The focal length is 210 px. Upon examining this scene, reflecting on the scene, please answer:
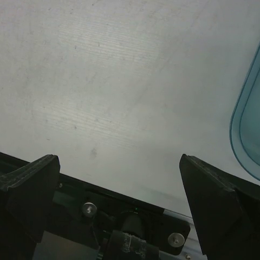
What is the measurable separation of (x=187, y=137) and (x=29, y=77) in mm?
284

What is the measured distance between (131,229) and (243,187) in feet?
0.90

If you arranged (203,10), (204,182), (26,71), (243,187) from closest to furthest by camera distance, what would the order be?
(243,187)
(204,182)
(203,10)
(26,71)

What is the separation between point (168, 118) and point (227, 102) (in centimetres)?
9.1

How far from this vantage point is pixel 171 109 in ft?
1.12

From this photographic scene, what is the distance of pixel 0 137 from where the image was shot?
15.28 inches

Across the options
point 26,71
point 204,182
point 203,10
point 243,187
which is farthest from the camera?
point 26,71

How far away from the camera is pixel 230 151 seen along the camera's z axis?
346 mm

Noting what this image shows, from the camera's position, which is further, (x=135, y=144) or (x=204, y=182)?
(x=135, y=144)

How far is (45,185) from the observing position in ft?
0.41

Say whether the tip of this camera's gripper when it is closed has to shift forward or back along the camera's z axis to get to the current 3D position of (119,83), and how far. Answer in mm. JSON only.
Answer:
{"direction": "forward", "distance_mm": 192}

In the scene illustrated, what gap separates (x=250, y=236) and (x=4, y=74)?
1.341ft

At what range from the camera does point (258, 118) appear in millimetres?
331

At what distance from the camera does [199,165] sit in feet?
0.39

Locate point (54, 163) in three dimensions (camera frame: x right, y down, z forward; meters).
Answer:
(-0.051, 0.023, 0.141)

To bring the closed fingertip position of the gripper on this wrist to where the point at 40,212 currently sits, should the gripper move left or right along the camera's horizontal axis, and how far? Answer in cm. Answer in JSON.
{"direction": "left", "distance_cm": 4.0}

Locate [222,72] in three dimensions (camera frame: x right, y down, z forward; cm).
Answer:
(13.7, -8.6, 32.1)

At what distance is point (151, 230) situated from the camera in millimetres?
382

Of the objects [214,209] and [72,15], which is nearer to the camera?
[214,209]

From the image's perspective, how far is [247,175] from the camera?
352 millimetres

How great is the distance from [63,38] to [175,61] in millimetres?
180

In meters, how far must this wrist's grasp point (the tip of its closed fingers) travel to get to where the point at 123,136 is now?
0.21

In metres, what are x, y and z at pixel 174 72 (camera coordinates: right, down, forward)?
(0.067, -0.088, 0.329)

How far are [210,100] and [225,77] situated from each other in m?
0.04

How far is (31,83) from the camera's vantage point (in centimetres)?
35.8

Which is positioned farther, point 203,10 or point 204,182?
point 203,10

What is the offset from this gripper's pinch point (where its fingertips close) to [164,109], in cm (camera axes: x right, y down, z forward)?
(6.5, -5.1, 19.4)
